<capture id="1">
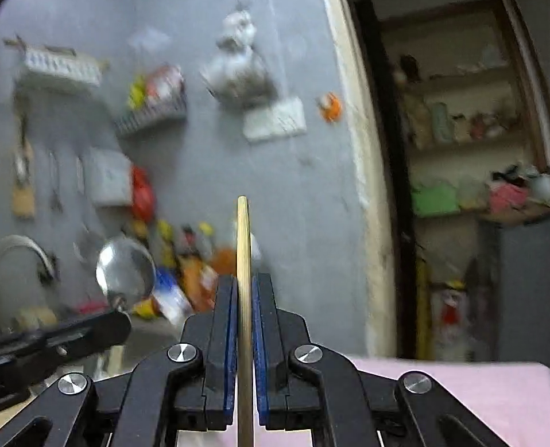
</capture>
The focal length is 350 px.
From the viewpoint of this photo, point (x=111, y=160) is 0.99 metres away.
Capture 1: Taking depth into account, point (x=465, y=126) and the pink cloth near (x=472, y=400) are 1.86 metres apart.
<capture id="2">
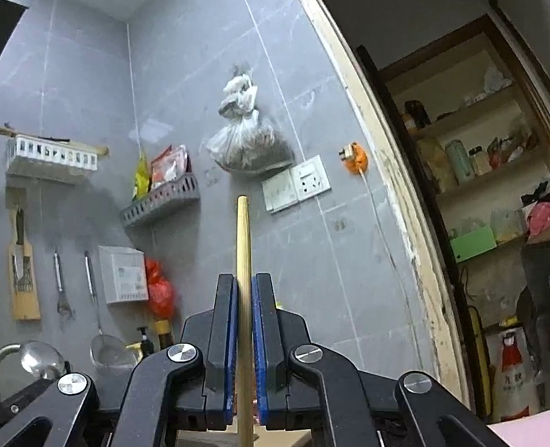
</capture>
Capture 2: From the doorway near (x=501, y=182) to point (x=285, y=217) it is 1.52 metres.
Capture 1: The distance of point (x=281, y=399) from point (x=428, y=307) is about 1.91 metres.
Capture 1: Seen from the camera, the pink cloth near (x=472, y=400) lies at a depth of 0.35 metres.
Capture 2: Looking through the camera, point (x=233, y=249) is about 0.93 metres away.
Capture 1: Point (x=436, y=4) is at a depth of 1.66 metres.
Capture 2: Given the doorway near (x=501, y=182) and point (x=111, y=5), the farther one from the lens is the doorway near (x=501, y=182).
